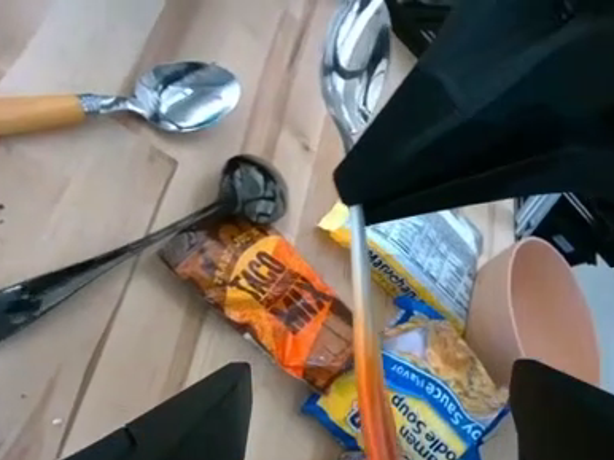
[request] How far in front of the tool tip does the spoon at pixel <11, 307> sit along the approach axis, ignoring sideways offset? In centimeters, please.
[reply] 10 centimeters.
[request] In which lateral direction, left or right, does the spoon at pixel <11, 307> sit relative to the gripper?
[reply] Left.
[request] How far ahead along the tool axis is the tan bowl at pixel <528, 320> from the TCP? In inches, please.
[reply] 13 inches.
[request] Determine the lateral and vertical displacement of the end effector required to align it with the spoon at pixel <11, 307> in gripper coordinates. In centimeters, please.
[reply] Left: 14 centimeters, down: 2 centimeters.
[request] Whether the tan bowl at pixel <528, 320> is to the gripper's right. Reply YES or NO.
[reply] YES.
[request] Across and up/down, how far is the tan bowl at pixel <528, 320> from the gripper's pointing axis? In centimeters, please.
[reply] Right: 16 centimeters, down: 13 centimeters.
